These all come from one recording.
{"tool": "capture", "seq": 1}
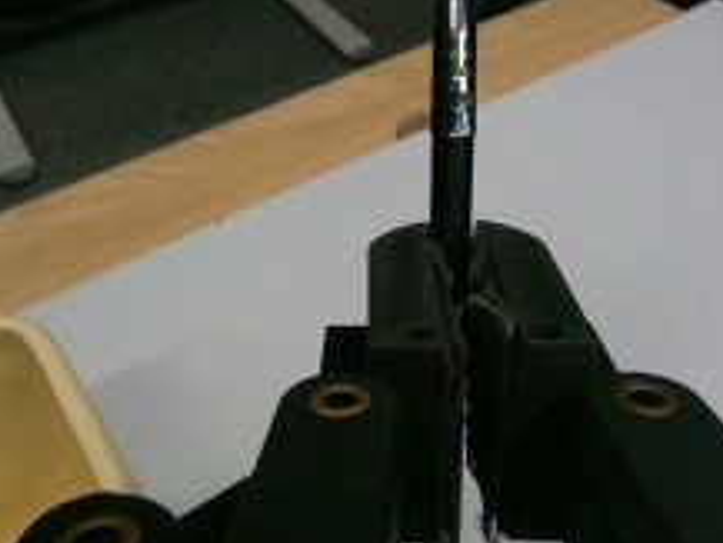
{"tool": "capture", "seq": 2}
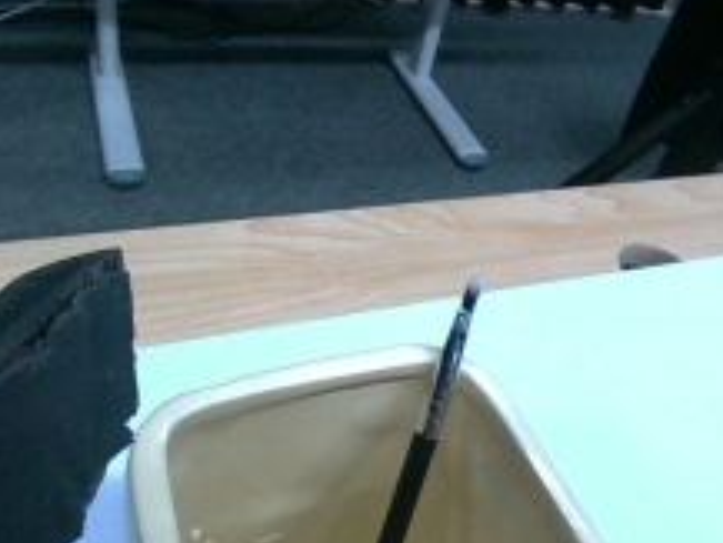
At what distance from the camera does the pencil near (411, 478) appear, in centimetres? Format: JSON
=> {"answer_cm": 16.4}
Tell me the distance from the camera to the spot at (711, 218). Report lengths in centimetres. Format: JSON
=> {"answer_cm": 49.0}
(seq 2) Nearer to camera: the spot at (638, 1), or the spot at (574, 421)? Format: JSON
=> {"answer": "spot at (574, 421)"}
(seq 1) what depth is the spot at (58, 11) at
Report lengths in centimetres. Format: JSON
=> {"answer_cm": 177.3}
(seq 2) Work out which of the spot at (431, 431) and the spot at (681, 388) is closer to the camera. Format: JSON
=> {"answer": "spot at (431, 431)"}
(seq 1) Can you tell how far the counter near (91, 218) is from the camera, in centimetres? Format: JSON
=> {"answer_cm": 40.1}
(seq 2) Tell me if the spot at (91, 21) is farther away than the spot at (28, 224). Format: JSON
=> {"answer": true}
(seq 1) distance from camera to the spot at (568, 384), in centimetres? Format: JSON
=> {"answer_cm": 7.8}
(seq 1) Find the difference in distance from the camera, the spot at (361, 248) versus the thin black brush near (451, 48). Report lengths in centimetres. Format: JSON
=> {"answer_cm": 25.5}
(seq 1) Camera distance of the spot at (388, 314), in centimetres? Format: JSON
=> {"answer_cm": 8.5}
